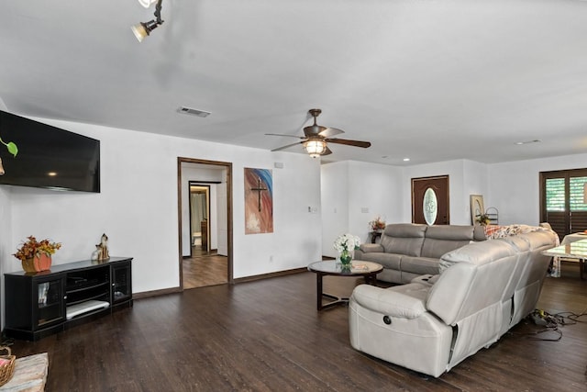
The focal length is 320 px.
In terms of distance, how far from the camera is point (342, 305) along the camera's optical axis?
171 inches

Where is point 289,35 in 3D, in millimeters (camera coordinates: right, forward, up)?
(-28, 2166, 1076)

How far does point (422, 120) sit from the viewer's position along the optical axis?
4.35 meters

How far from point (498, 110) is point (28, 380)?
16.3ft

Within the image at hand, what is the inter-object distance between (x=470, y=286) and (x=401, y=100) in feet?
6.76

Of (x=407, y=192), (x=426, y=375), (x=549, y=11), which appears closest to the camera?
(x=549, y=11)

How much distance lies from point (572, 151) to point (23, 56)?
924cm

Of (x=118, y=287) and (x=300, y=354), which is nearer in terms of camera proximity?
(x=300, y=354)

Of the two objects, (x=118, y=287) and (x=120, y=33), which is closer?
(x=120, y=33)

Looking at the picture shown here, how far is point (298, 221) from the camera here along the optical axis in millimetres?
6762

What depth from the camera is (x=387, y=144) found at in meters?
5.95

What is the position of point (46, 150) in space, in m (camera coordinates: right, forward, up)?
(-2.67, 3.48, 0.49)

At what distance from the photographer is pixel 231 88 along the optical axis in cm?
311

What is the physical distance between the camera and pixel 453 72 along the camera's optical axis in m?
2.79

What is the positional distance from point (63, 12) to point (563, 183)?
9.56 metres

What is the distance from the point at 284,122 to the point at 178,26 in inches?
92.4

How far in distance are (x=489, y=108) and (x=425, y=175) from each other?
5053 millimetres

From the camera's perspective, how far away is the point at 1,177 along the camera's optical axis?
2.98 m

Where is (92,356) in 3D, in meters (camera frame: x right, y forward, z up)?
(-1.82, 2.91, -1.45)

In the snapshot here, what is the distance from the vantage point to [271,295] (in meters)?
4.89

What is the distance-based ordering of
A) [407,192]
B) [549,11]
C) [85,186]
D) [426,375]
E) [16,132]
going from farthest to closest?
[407,192] → [85,186] → [16,132] → [426,375] → [549,11]

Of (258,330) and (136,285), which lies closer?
(258,330)

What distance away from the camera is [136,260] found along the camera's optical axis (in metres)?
4.77
